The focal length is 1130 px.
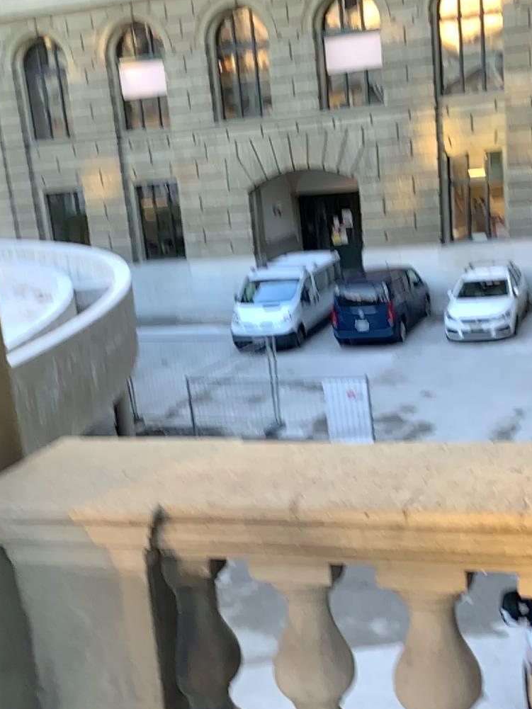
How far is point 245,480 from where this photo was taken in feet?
5.99

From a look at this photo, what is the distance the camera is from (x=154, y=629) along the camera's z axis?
195cm

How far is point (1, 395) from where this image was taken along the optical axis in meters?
2.15

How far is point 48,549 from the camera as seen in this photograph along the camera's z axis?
1.93 meters

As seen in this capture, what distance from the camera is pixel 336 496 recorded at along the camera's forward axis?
1.77 meters

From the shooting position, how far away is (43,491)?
194 centimetres

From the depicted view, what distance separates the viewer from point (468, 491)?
170cm

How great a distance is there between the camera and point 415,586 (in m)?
1.78

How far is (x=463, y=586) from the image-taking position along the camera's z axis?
5.93ft
